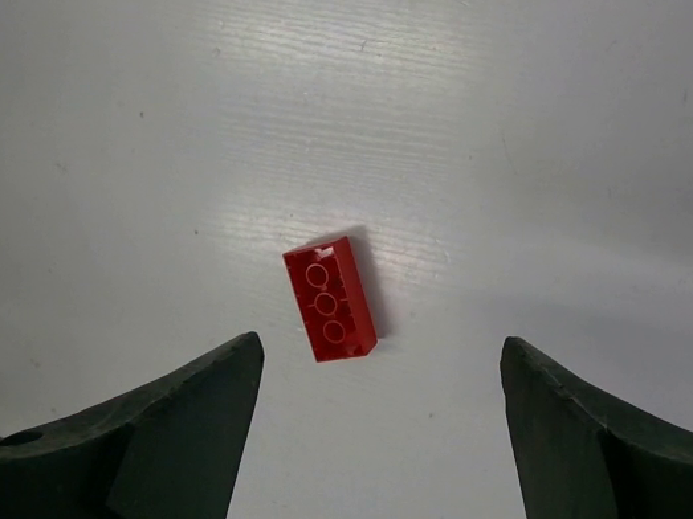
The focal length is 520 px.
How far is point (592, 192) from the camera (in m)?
0.24
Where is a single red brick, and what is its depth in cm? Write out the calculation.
Position in the image: (330, 299)
Edge pixels: (315, 245), (348, 358)
Size in the image = sqrt((348 - 315)**2 + (358 - 245)**2) = 118 px
Real size ~ 6.4 cm
Distance = focal length * real size / size in the image = 520 * 6.4 / 118 = 28.2 cm
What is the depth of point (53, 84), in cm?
31.6
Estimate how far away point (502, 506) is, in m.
0.31
